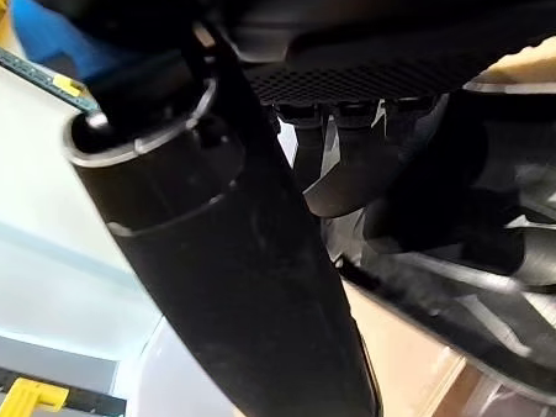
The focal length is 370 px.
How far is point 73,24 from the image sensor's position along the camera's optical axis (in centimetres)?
5.1

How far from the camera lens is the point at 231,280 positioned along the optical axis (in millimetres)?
61

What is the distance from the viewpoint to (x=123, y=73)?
52 millimetres

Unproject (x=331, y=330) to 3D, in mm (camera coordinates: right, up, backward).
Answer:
(10, -23, -70)

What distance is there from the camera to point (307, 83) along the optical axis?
67 mm

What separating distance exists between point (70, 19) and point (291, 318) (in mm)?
53

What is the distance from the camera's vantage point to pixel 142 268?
0.060 m

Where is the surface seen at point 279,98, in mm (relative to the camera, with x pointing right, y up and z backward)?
(1, 21, -74)

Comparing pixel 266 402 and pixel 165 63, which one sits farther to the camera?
pixel 266 402

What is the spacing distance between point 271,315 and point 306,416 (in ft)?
0.110

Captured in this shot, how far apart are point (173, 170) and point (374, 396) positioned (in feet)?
0.228

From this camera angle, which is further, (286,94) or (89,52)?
(286,94)

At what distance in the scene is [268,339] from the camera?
0.067 metres

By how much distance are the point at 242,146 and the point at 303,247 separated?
0.78 inches

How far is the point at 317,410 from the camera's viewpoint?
81 mm

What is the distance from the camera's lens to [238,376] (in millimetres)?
72

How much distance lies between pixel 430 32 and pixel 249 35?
25 millimetres

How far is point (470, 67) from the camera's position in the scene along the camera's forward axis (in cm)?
6.1

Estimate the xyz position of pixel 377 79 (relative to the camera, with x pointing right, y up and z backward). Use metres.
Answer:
(0.018, 0.023, -0.066)
